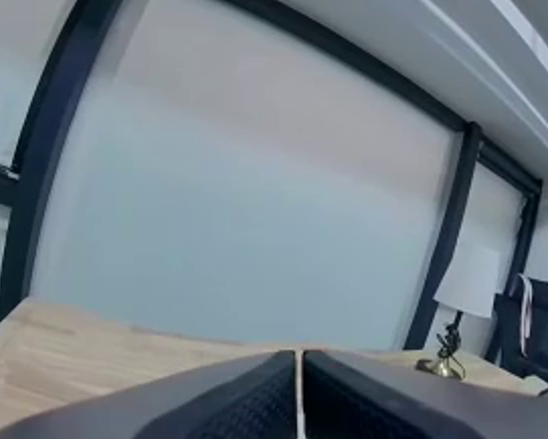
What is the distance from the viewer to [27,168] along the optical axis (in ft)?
2.332

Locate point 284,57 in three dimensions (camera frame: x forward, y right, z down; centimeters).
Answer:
(99.3, 3.0, -57.0)

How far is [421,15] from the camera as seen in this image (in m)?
0.799

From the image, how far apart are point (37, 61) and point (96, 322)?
0.777 meters

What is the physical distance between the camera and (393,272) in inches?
49.41

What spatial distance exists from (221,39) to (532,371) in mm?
1871

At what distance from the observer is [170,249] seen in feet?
3.120

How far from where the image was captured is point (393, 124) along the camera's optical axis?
1.174 meters

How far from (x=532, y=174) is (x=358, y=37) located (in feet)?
4.856

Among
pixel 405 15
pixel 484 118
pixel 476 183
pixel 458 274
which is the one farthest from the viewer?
pixel 476 183

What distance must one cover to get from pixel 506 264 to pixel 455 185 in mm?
810

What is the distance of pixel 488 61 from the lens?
939mm

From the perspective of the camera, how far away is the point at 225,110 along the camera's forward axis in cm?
95.3

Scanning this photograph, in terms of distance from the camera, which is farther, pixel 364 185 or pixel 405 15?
pixel 364 185

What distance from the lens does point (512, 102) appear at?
3.326 feet

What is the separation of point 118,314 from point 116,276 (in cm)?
12.9

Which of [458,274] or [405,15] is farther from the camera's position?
[405,15]

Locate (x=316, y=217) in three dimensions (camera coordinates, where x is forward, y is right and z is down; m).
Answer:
(1.102, 0.154, -0.007)

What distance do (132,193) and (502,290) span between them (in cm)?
208.5

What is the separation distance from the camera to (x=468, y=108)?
3.802 feet

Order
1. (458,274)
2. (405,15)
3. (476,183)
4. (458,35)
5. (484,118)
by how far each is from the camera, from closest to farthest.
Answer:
(458,274) < (405,15) < (458,35) < (484,118) < (476,183)

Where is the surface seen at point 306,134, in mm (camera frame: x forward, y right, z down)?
(1054, 113, -303)
